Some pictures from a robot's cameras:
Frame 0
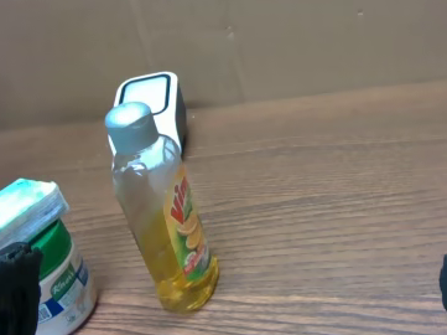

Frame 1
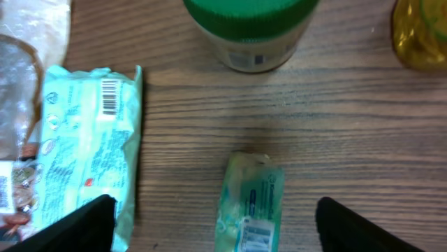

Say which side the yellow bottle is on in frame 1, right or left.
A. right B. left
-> A
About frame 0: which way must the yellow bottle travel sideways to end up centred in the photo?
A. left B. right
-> B
